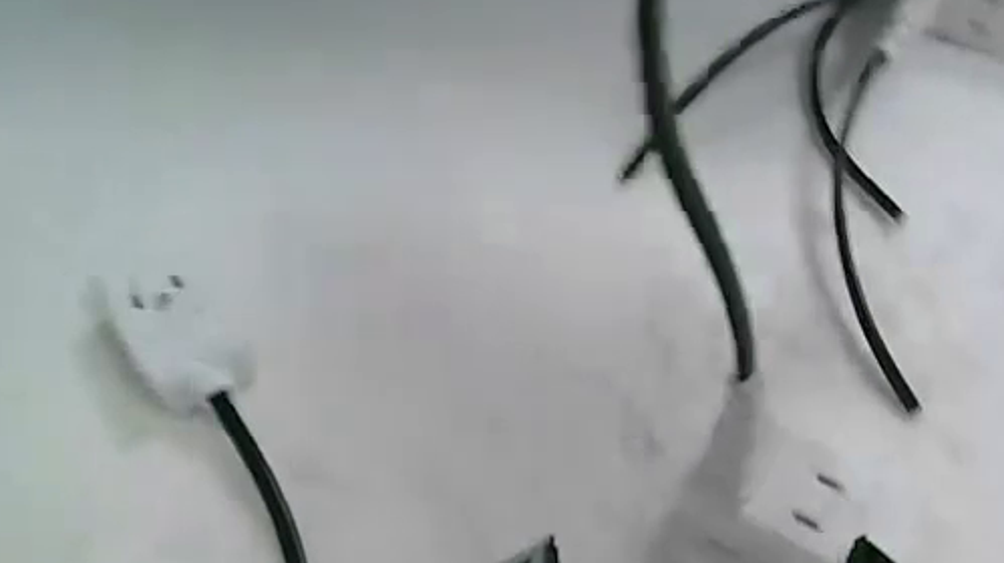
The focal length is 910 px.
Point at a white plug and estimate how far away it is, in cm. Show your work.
Position in the image: (180, 348)
Edge pixels: (133, 365), (208, 304)
Span in the image = √((208 - 133)² + (365 - 304)²) = 97 px
Real span ≈ 2.5 cm
Distance = focal length · real span / span in the image = 910 · 2.5 / 97 = 23.5 cm
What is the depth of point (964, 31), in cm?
28.7
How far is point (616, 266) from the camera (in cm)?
25.8
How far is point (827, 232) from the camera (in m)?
0.260
